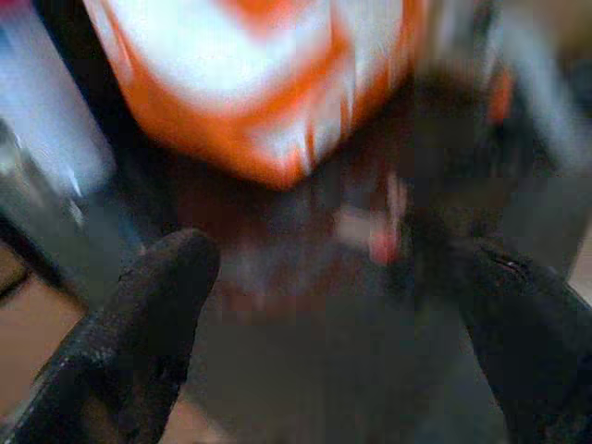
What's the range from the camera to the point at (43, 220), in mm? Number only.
332
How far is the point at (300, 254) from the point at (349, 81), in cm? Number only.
14.9
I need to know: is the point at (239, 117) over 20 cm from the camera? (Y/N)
Y
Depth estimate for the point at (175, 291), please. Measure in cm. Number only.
7.5
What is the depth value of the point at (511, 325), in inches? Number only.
3.0
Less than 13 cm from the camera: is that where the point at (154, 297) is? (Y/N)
Y
